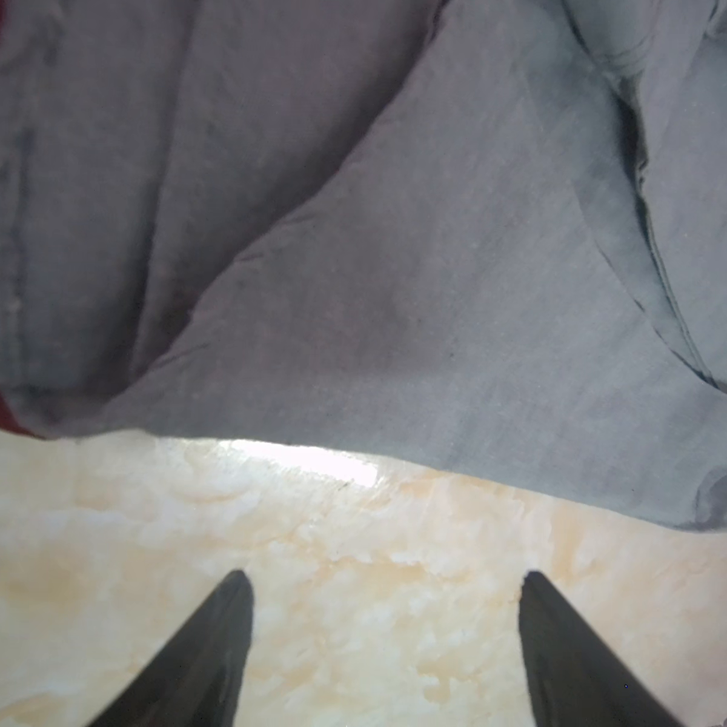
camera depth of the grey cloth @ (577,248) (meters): 0.14
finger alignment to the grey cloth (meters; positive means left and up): [-0.07, +0.06]
